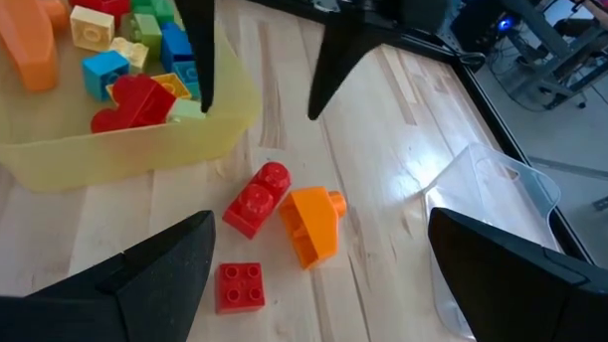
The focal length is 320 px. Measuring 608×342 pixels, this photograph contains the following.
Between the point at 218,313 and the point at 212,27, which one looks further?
the point at 218,313

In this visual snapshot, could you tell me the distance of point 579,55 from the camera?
288.9cm

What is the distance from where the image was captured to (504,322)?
0.249 feet

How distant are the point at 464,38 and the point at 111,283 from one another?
4.247m

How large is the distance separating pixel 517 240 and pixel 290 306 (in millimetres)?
209

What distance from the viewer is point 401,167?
41.5 centimetres

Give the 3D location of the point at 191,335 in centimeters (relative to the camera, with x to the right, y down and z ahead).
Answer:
(-7.7, 11.2, 21.9)

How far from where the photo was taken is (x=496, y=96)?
3079 mm

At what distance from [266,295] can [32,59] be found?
0.852 feet

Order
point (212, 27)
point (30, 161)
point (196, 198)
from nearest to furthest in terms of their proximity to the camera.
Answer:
point (212, 27)
point (30, 161)
point (196, 198)

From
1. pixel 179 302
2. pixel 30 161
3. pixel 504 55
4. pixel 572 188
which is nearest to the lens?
pixel 179 302

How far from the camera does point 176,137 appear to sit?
0.821ft

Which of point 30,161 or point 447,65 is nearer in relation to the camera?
point 30,161

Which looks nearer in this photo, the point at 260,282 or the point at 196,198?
the point at 260,282

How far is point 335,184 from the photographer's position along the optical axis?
352 mm

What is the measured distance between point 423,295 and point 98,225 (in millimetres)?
290

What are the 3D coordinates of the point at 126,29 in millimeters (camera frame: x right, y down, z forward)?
(-190, -152, 345)

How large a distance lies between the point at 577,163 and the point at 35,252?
12.545ft

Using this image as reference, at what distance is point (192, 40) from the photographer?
0.560 feet

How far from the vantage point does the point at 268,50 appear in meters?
0.440

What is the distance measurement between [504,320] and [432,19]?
177mm

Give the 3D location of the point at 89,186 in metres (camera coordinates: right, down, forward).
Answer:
(-0.165, 0.012, 0.247)

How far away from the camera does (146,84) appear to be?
254 millimetres
